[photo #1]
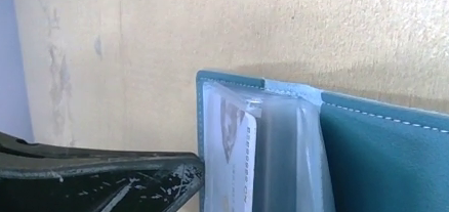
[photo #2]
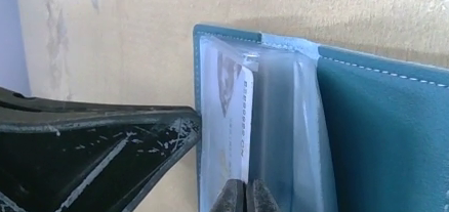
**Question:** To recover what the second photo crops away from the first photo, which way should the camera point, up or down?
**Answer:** Up.

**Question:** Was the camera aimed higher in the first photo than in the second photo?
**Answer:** Yes.

